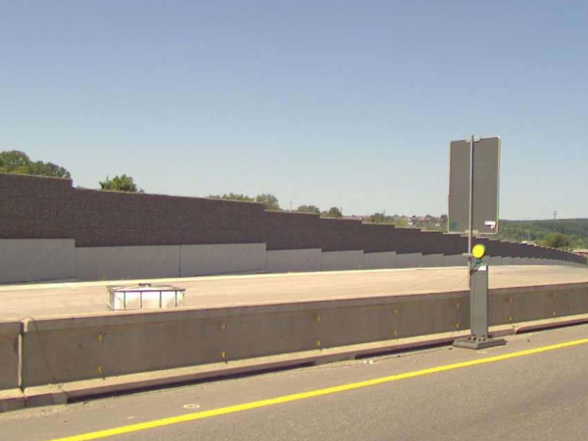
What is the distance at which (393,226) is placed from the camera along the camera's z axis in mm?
78615

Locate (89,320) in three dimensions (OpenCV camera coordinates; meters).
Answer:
(-1.99, 0.93, 6.52)

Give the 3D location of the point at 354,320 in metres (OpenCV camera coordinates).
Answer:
(0.79, 1.28, 9.07)

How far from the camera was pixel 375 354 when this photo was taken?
30.3ft

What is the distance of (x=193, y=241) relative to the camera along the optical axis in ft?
147

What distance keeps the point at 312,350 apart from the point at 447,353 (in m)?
2.05

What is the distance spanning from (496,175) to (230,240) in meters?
35.2

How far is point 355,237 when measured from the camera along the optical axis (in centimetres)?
6915

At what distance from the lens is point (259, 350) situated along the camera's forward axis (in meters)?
8.00

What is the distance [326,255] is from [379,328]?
174ft

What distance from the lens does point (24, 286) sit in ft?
88.0

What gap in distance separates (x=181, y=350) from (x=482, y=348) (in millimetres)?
4652

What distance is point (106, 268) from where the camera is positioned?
37.3 meters

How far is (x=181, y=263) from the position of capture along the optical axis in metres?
43.3

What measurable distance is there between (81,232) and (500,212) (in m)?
26.3

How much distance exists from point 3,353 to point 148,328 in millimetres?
1502

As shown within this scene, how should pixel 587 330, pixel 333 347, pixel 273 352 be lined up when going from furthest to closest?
pixel 587 330 → pixel 333 347 → pixel 273 352

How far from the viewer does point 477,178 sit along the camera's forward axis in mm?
15195

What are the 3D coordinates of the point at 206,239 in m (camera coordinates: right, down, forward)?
(-6.00, 1.27, 46.05)

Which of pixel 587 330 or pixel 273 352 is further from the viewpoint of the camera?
pixel 587 330

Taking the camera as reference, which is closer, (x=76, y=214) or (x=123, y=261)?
(x=76, y=214)

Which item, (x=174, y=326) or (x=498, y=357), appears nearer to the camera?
(x=174, y=326)

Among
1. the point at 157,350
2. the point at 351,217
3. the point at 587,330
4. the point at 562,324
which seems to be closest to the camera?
the point at 157,350
